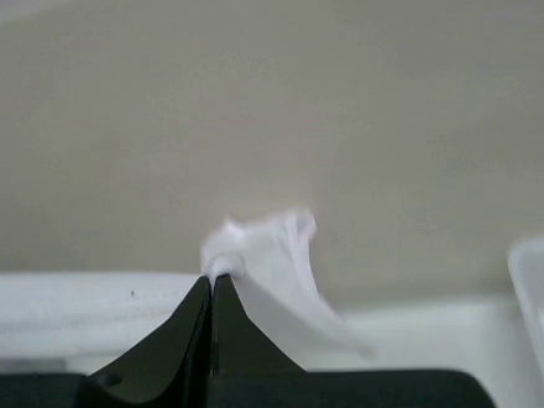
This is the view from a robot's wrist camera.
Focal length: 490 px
In terms of distance from the camera, does the point at 399,97 exceed the point at 231,218? (Y/N)
N
As seen in the photo, which lies farther from the camera: the point at 539,5 or the point at 57,64?
point at 57,64
Depth of the point at 401,71 from the viewer (cm)? Roughly is fine. Leave out the unit.
52
please estimate depth for the point at 534,104
[cm] Roughly is fine. Leave out the unit.
53
Roughly how far is the point at 534,104 from the point at 399,97 in the actual scene (cm)? Roughly is fine. Leave out the unit.
14
Depth estimate for the point at 3,5, please. [cm] Roughly is fine. Leave out the unit.
51
